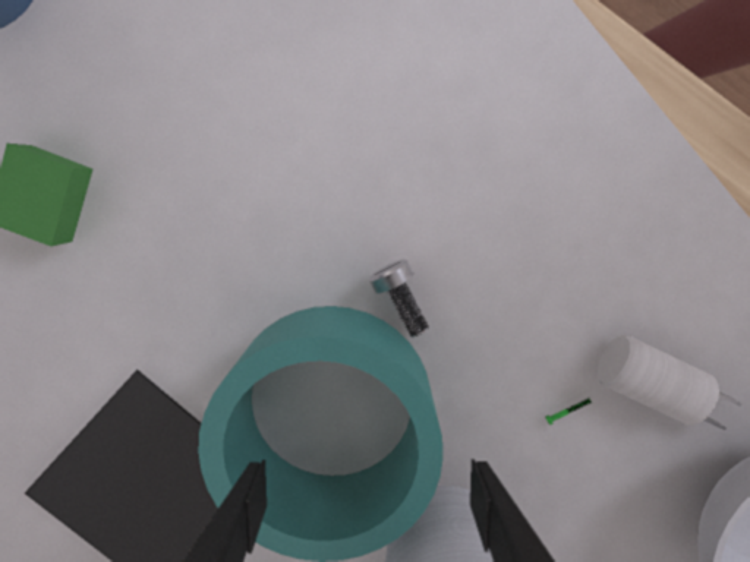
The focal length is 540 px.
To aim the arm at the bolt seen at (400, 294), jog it 0.014 m right and 0.053 m up.
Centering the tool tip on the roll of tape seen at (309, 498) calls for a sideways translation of 0.027 m left.
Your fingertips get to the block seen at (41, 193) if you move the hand 0.134 m left, 0.096 m up and 0.058 m forward.
